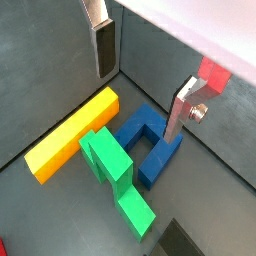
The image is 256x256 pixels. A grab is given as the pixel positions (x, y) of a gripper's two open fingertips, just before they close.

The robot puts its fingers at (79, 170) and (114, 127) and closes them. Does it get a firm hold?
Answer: Yes

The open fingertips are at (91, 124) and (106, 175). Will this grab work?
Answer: No

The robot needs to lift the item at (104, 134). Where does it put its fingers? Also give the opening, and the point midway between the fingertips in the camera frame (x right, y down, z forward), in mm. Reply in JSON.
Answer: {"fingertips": [[84, 158], [139, 167]], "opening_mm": 83, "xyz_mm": [-20, 38, 235]}

